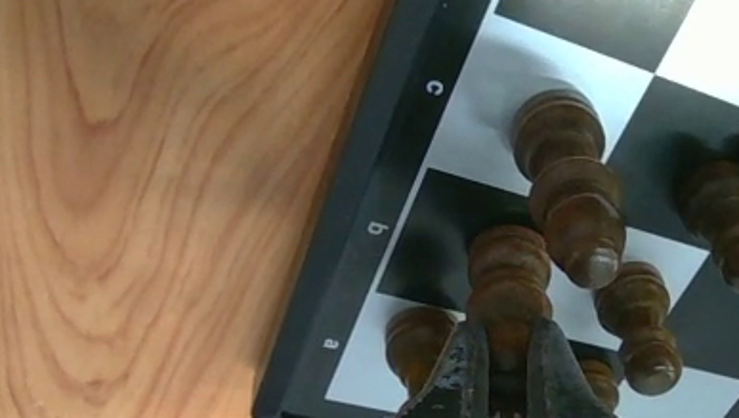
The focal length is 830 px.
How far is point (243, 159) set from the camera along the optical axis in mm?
174

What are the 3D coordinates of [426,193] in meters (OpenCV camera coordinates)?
(0.011, -0.003, 0.158)

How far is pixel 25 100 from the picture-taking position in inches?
6.63

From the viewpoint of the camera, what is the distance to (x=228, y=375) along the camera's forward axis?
20.8 cm

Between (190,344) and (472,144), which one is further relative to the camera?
(190,344)

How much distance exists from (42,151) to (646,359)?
12.4cm

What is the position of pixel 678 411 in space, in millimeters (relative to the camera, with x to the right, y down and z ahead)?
(76, 50, 192)

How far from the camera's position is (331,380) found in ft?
0.611

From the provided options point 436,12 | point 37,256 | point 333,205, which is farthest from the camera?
point 37,256

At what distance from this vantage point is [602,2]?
13.6 centimetres

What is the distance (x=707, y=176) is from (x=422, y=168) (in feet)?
0.177

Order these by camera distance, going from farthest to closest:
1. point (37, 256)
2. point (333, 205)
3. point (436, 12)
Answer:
point (37, 256) > point (333, 205) > point (436, 12)

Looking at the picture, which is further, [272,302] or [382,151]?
[272,302]

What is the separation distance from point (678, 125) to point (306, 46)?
0.234ft

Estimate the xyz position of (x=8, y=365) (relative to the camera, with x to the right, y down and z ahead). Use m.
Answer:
(-0.082, 0.036, 0.206)

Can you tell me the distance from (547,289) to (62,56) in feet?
0.325

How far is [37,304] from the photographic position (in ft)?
0.644

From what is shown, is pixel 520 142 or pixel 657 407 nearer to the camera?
pixel 520 142

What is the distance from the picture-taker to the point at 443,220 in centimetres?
16.1

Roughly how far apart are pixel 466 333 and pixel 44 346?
115 millimetres

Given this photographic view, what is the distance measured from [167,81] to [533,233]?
0.075 meters

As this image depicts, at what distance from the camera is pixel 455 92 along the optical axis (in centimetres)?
14.6

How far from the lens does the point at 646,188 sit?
0.156 m
